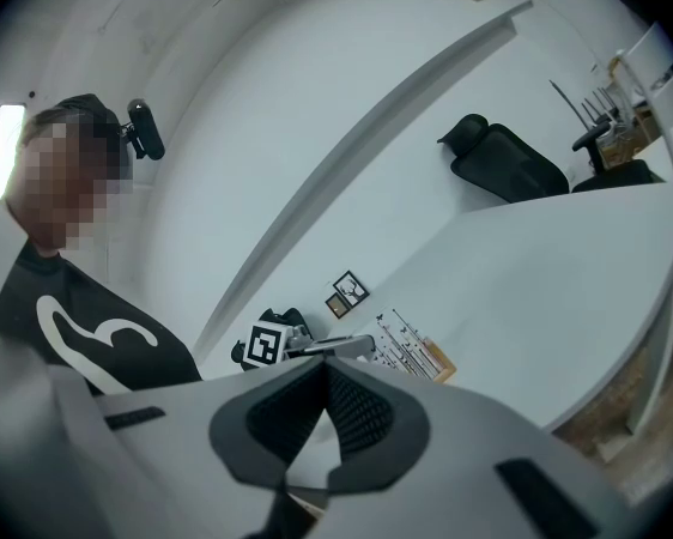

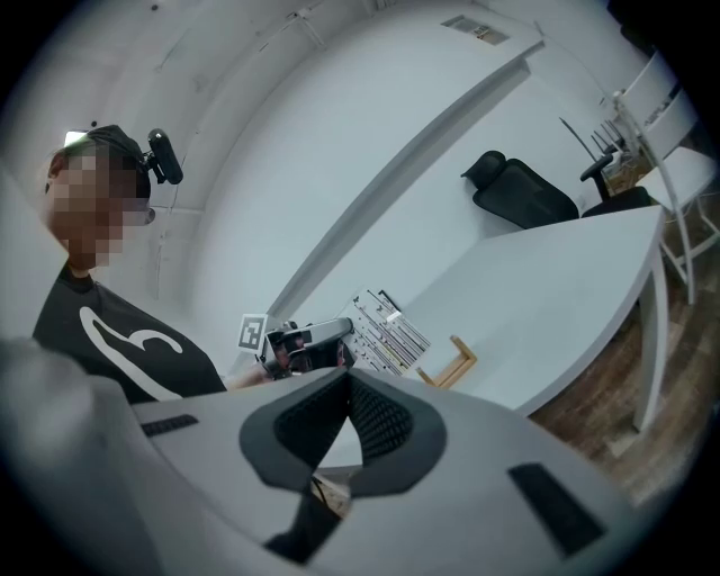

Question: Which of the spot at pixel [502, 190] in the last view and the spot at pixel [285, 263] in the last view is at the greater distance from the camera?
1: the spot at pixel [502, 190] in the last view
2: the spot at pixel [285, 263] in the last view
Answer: 2

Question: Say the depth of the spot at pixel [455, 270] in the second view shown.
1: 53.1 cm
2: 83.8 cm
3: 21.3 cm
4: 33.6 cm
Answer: 2

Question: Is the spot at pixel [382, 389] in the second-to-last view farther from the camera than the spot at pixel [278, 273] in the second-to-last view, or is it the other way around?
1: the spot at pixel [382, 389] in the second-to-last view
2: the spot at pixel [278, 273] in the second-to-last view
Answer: 2

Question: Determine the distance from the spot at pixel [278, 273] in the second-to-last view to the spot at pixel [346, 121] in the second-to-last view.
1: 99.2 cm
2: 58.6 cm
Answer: 1

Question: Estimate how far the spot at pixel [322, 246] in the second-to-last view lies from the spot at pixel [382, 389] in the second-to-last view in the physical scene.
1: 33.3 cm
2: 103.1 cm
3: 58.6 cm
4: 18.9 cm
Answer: 2

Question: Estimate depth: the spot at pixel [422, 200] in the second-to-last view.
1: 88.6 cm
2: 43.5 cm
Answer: 1

